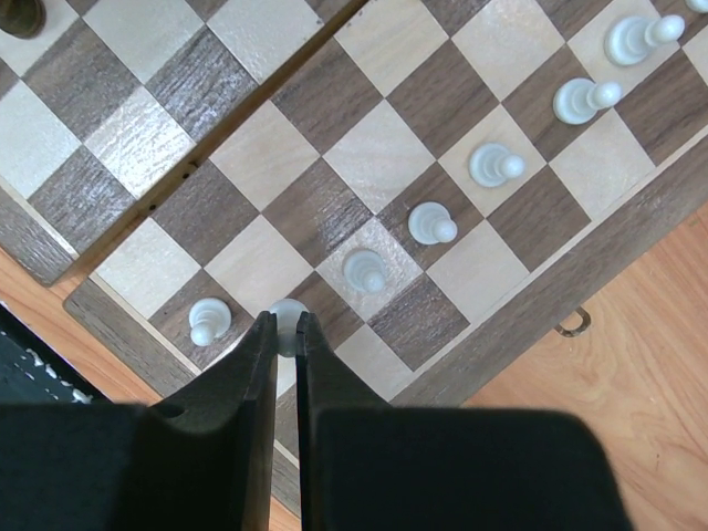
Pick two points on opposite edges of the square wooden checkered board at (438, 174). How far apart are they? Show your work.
Physical span ≈ 11.9 cm
Edge pixels: (325, 47), (533, 280)
Span in pixels = sqrt((533 - 325)^2 + (280 - 47)^2) = 312 px
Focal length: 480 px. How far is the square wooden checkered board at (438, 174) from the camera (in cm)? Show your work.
Distance from the camera = focal length * physical span / span in pixels = 480 * 11.9 / 312 = 18.3 cm
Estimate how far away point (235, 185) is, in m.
0.17
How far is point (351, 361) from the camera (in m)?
0.19
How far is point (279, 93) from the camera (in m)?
0.17
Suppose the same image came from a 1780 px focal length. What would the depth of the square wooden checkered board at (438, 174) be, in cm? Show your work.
Distance from the camera = focal length * physical span / span in pixels = 1780 * 11.9 / 312 = 67.9 cm
